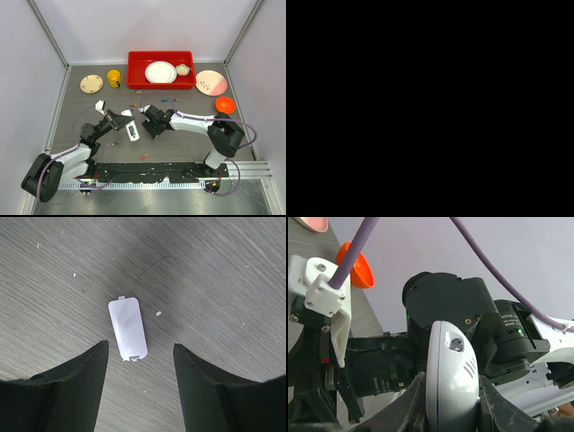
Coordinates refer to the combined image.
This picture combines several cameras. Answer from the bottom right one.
The range from the camera to the point at [348, 370] is twenty-three centimetres.
The range from the camera to the remote control @ [452, 354] is nine centimetres.
The range from the camera to the point at [511, 421] is seven centimetres.
